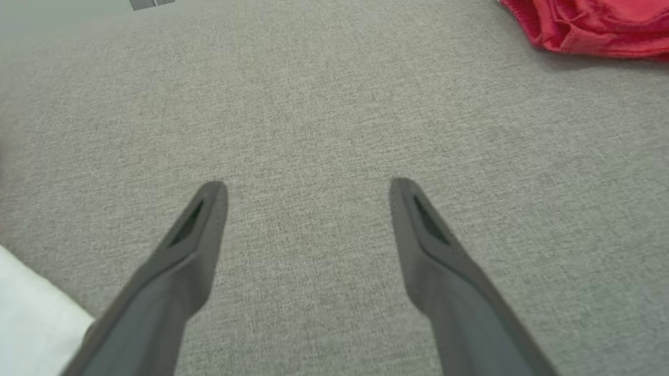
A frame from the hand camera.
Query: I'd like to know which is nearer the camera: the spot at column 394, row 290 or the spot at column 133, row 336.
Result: the spot at column 133, row 336
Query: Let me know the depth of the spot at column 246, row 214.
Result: ~18.5 centimetres
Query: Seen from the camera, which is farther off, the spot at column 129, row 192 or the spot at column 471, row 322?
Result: the spot at column 129, row 192
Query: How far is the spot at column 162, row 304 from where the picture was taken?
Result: ~7.0 centimetres
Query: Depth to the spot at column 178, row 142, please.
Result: ~21.7 centimetres
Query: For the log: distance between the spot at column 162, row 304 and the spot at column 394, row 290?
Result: ~10.8 centimetres
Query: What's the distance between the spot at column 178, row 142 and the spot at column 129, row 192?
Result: ~3.8 centimetres
